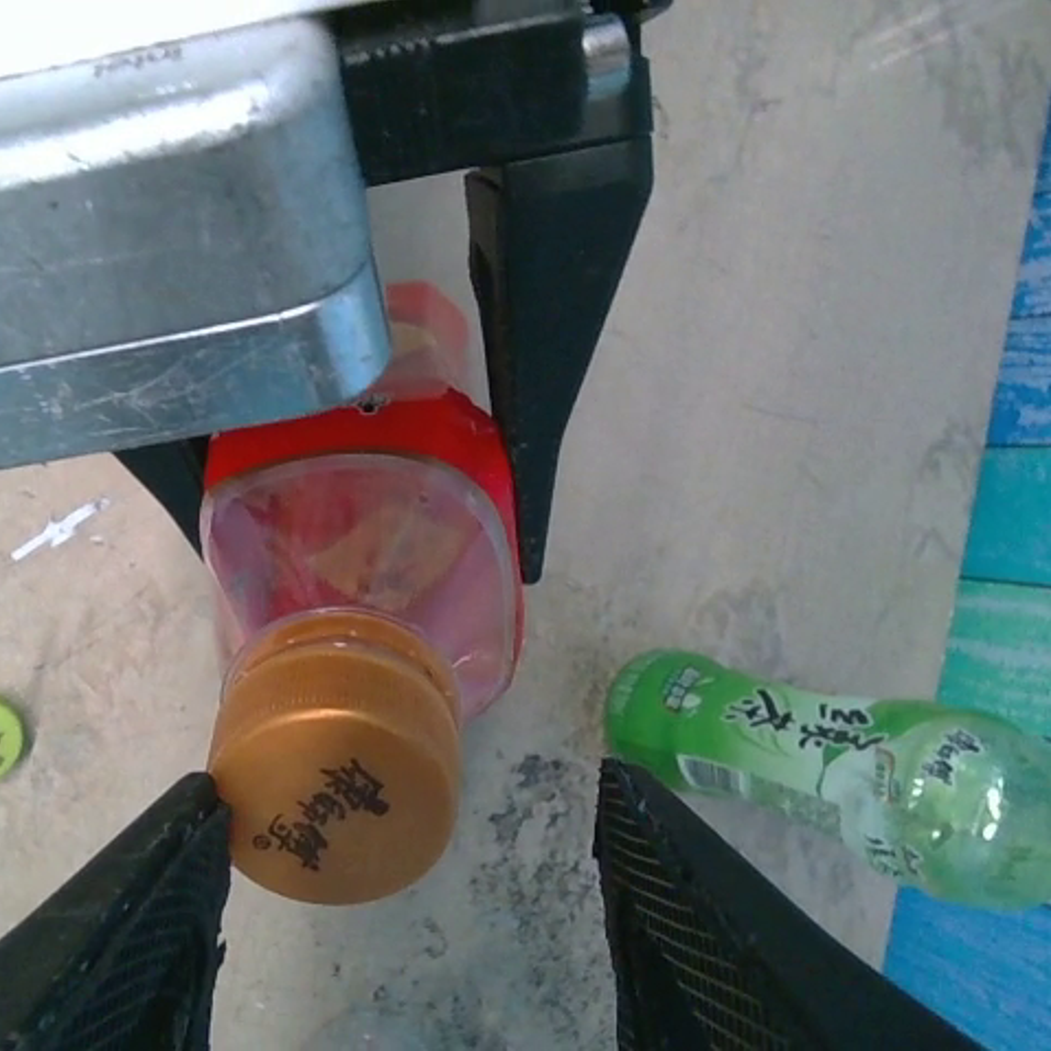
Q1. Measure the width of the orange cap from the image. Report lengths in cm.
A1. 2.8 centimeters.

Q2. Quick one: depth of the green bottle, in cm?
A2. 27.9 centimeters.

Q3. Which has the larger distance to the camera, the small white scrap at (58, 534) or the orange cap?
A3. The small white scrap.

